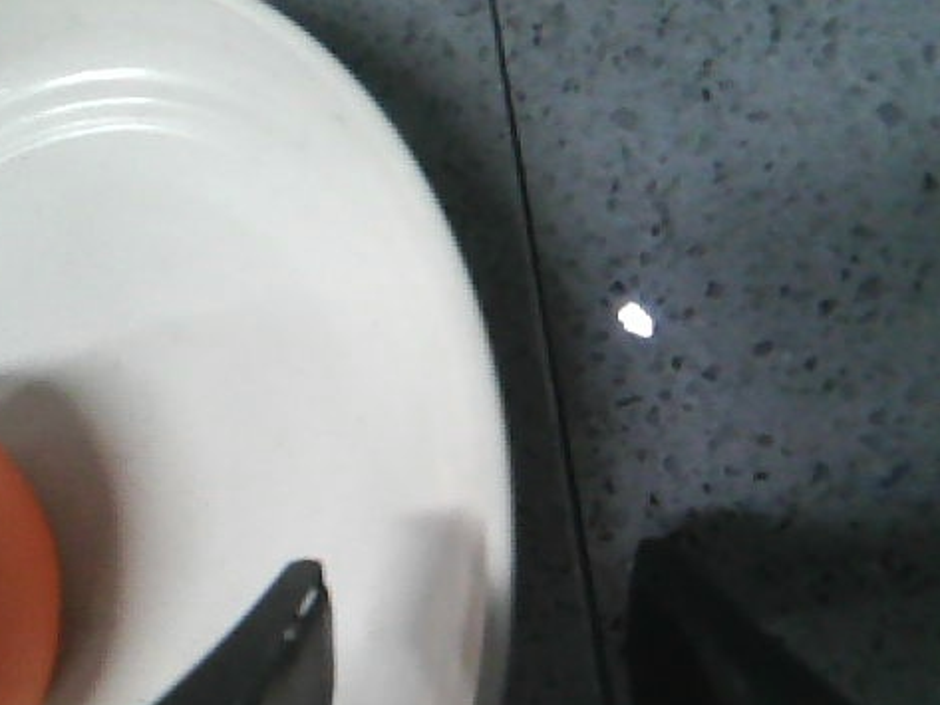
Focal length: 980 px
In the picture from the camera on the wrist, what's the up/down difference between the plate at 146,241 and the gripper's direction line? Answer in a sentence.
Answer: In the gripper's frame, the plate at 146,241 sits relative to its pointing line, up or down, at 0.028 metres up.
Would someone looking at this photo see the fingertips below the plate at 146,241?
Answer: Yes.
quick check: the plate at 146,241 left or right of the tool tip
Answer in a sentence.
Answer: Measured against the claw, the plate at 146,241 lies left.
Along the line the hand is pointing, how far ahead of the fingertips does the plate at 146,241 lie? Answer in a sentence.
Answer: Projected onto the approach axis, the distance from the fingertips to the plate at 146,241 comes to 0.074 metres.
